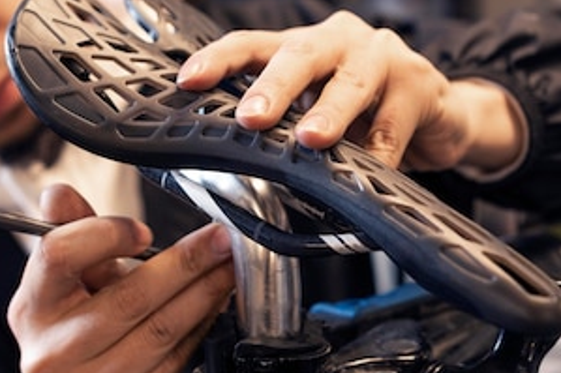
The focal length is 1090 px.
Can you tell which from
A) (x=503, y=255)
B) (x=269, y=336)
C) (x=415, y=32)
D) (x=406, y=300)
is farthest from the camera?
(x=415, y=32)

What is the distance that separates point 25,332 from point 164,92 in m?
0.17

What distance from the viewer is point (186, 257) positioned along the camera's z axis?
1.66ft

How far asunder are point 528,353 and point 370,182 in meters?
0.11

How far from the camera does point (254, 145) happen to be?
400 millimetres

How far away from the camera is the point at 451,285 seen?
353 mm

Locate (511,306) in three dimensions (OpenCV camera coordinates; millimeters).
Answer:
(71, 37, 345)

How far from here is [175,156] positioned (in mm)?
405

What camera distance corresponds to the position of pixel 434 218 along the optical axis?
0.37 meters

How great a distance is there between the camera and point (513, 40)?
77 cm

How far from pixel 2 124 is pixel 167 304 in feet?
1.41

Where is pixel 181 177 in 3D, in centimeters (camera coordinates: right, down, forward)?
(-4, 0, 43)

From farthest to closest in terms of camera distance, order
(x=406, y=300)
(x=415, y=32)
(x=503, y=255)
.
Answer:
1. (x=415, y=32)
2. (x=406, y=300)
3. (x=503, y=255)

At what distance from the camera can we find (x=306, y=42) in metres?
0.49

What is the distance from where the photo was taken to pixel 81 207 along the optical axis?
53 centimetres

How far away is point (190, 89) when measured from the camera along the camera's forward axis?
44 cm

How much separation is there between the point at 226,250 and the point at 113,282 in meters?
0.06

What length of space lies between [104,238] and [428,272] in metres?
0.19

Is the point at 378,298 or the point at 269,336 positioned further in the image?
the point at 378,298

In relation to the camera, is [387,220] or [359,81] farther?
[359,81]

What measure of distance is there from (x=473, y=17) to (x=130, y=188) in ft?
3.17

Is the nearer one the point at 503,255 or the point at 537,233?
the point at 503,255

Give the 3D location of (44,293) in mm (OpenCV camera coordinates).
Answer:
(-111, 50, 513)
